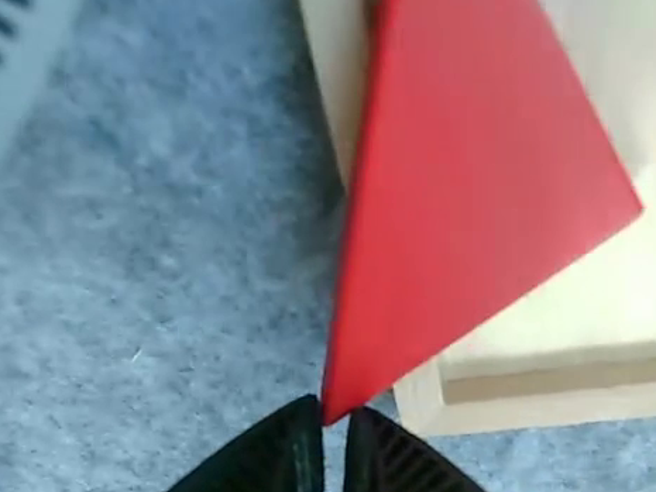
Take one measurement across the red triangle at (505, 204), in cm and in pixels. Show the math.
Actual size ≈ 5.1 cm
Opposite edges: (351, 182), (629, 222)
Size in pixels = √((629 − 351)² + (222 − 182)²) = 281 px
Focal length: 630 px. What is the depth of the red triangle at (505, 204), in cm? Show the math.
Depth = focal length × actual size ÷ size in pixels = 630 × 5.1 ÷ 281 = 11.4 cm
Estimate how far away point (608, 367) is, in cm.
13.4
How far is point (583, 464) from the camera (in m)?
0.154
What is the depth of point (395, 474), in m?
0.103
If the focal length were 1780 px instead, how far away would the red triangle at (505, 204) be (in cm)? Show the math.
Depth = focal length × actual size ÷ size in pixels = 1780 × 5.1 ÷ 281 = 32.3 cm
